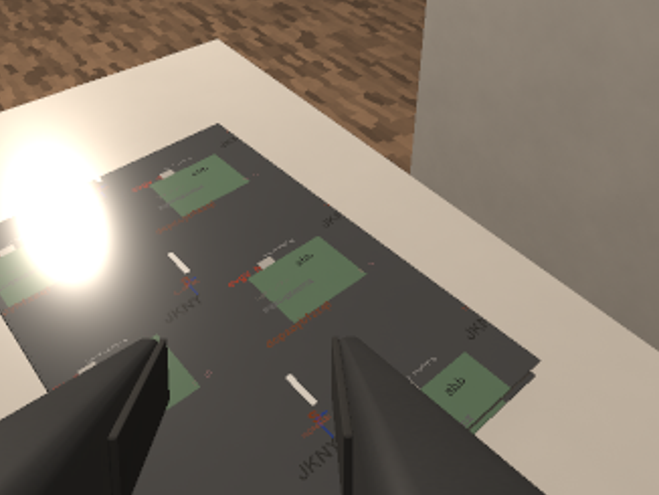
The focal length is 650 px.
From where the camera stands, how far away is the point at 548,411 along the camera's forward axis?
11.19 inches

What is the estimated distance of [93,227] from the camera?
13.60 inches

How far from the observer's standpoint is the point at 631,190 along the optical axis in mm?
586

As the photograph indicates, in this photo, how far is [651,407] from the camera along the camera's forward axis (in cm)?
28.6

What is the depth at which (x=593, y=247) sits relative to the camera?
65.2 cm

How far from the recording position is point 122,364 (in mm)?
105

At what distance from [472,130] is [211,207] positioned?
429 millimetres

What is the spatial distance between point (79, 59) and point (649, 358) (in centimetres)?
193.2

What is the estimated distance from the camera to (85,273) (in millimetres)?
322

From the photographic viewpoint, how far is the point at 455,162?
2.480 ft

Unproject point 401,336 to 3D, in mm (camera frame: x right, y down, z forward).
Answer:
(31, 38, 296)

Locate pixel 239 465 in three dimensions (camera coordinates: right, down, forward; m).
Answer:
(-0.034, 0.081, 0.253)

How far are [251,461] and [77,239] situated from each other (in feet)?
0.518
